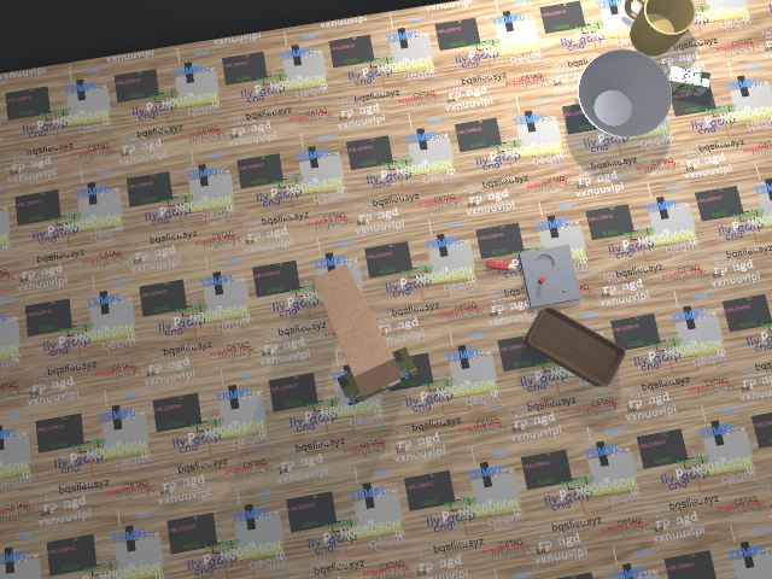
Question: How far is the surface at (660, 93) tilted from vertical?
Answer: about 34°

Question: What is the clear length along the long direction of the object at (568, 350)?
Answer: about 13.7 cm

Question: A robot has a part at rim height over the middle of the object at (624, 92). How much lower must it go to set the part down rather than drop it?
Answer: about 5.8 cm

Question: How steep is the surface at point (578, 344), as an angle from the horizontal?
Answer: about 0°

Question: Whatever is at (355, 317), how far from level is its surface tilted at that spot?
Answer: about 46°

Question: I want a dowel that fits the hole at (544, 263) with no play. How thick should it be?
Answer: about 3.0 cm

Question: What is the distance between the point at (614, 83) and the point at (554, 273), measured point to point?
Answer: about 34.0 cm

